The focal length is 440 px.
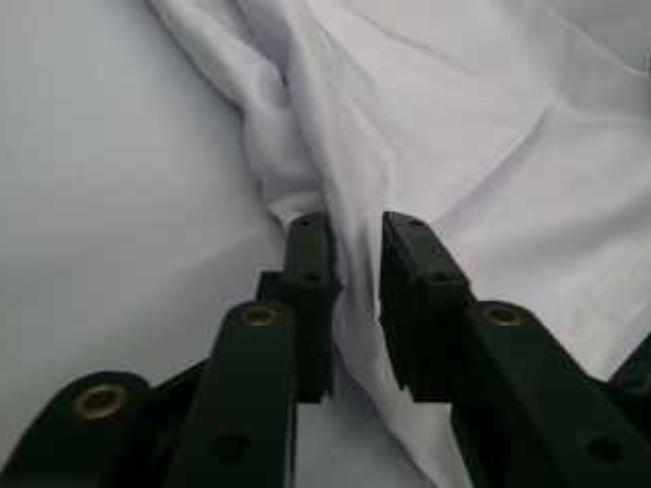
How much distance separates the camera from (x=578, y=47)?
0.213 m

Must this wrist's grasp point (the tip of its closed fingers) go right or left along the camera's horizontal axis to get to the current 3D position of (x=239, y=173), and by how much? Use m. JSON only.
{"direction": "left", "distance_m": 0.035}

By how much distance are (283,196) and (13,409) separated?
0.268 ft

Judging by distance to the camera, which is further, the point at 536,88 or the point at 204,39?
the point at 536,88

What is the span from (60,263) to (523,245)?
0.483 feet

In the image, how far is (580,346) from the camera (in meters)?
0.146

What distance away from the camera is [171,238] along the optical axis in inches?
4.87

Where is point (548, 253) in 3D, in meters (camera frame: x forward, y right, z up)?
(0.163, 0.082, -0.003)

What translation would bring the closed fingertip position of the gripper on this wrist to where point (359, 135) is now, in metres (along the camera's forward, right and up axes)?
(0.022, 0.001, 0.041)

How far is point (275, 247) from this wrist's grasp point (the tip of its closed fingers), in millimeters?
29

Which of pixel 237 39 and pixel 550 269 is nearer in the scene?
pixel 237 39

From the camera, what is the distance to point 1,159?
118 mm

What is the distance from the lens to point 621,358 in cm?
15.2

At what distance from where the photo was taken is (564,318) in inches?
5.95

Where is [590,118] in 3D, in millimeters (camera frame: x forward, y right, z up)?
(200, 121, 57)

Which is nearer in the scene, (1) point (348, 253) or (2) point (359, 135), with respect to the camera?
(1) point (348, 253)

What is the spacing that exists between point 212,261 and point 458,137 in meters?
0.108

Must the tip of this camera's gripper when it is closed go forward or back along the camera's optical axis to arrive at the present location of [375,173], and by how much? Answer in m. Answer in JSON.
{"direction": "forward", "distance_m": 0.020}

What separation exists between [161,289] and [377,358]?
0.060m

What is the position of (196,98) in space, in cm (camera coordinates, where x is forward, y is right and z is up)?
(14.5, -4.3, 4.8)

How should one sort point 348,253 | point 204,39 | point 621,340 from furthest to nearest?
point 621,340
point 204,39
point 348,253

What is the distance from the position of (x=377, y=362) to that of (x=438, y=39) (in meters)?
0.155

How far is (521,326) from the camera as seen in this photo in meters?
0.072

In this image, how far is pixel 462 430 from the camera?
0.073m

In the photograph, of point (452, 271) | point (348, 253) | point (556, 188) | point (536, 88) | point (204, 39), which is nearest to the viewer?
point (452, 271)

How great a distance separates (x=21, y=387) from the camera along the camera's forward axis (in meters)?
0.099

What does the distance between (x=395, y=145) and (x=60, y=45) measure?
0.376 feet
